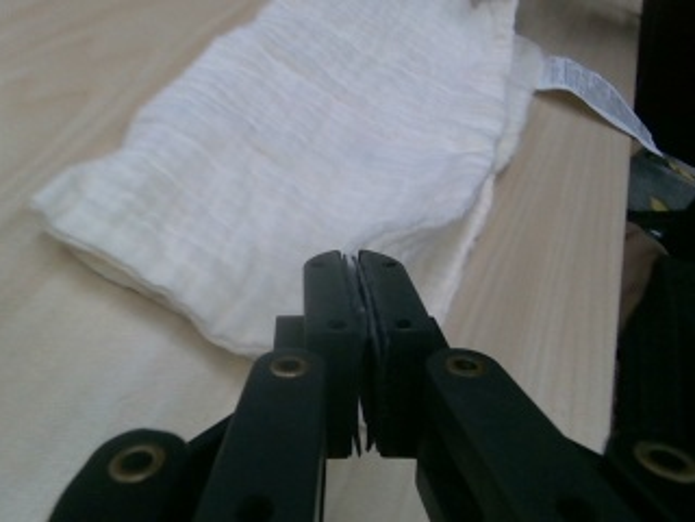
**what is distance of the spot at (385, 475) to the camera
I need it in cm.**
Roughly 14.5 centimetres from the viewpoint.

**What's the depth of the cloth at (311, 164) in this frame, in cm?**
Around 20.2 centimetres.

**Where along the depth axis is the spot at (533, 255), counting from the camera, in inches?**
That's 8.5 inches.

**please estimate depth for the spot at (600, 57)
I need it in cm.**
34.3 centimetres from the camera.

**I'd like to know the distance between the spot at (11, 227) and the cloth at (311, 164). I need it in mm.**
My estimate is 114 millimetres.

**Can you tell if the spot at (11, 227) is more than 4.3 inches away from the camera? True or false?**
True.

